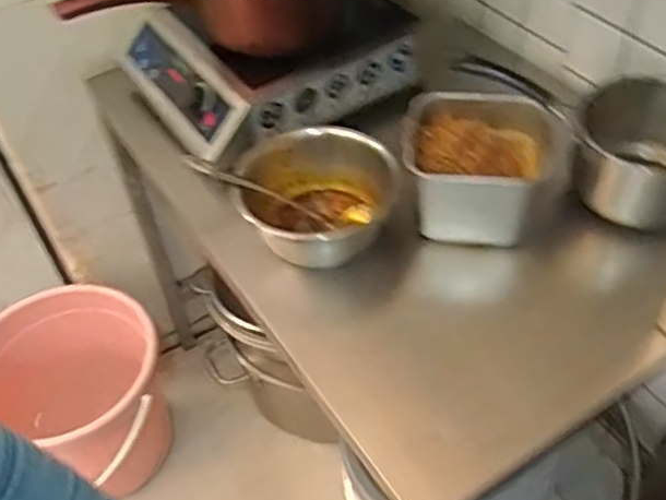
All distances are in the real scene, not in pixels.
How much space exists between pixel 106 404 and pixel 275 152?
1.922 ft

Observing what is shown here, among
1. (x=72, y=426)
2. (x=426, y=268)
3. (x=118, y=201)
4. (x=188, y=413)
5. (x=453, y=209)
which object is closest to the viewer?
(x=453, y=209)

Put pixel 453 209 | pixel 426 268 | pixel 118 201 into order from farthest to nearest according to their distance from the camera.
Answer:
pixel 118 201 > pixel 426 268 > pixel 453 209

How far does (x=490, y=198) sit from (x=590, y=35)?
0.389 metres

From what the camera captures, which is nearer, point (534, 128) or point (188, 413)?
point (534, 128)

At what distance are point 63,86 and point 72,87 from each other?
0.53 inches

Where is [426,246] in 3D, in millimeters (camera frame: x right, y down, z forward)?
(117, -4, 876)

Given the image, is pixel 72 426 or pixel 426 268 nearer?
pixel 426 268

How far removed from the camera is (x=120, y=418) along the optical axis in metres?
1.202

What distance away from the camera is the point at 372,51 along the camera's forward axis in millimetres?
980

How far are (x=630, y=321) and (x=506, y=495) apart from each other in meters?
0.322

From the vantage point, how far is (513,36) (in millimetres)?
1115

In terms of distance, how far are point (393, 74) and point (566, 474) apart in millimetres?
853

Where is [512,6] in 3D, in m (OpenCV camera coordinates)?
(0.282, -0.381, 1.111)

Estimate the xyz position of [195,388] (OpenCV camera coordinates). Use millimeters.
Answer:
(-300, 305, 1557)

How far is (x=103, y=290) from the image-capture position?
4.462 feet

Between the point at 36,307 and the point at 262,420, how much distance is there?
1.638 ft

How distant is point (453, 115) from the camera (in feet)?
2.862

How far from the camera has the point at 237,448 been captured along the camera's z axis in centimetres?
148.0

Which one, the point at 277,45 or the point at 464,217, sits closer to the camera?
the point at 464,217

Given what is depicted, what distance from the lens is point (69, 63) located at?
1152 mm

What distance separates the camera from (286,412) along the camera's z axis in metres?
1.447

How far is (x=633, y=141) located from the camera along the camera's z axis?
2.953ft
